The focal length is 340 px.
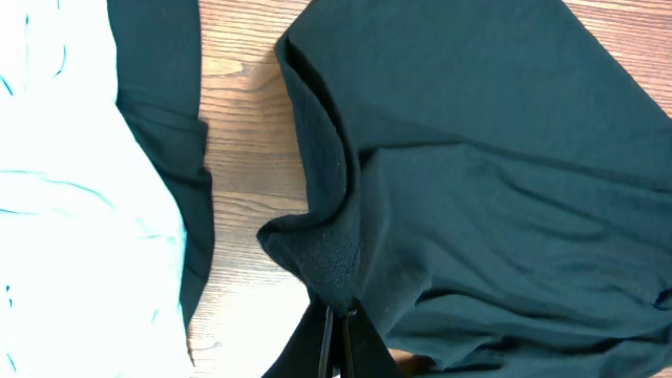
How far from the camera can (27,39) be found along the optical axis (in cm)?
27.7

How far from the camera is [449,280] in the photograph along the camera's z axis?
0.357 metres

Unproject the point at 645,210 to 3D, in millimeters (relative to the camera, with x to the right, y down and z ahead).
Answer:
(334, 22, 366)

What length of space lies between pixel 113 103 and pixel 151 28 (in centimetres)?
7.2

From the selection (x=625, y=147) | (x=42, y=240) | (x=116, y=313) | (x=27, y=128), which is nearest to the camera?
(x=27, y=128)

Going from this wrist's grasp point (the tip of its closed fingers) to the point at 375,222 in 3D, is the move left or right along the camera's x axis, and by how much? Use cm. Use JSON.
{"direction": "right", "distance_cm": 3.9}

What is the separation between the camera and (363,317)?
0.251 ft

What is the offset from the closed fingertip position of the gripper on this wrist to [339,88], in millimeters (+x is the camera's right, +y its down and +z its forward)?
(3, -129, 226)

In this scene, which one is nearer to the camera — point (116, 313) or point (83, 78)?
point (83, 78)

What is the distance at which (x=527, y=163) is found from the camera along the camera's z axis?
349mm

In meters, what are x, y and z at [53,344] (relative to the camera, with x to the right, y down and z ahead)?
(-0.275, 0.150, 0.326)

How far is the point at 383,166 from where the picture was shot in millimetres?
334

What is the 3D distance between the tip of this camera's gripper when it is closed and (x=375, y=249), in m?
0.250

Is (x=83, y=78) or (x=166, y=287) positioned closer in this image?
(x=83, y=78)

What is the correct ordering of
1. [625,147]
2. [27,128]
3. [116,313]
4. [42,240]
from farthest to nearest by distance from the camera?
[625,147] → [116,313] → [42,240] → [27,128]

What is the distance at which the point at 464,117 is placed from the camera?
0.336 metres

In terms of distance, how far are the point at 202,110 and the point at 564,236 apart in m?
0.394

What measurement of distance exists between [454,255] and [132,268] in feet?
1.042

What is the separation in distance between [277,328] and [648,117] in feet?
1.466

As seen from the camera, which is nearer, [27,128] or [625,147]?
[27,128]

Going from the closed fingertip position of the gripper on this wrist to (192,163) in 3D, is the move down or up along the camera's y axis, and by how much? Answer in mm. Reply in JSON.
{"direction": "up", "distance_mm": 58}

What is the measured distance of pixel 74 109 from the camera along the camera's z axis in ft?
0.925

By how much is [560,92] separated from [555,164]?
72mm

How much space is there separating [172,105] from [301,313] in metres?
0.242

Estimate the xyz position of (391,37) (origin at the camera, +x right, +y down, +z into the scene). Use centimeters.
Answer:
(5.0, -14.3, 31.8)

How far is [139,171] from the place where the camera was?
29.9 centimetres

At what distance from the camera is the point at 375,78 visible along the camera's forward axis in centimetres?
32.3
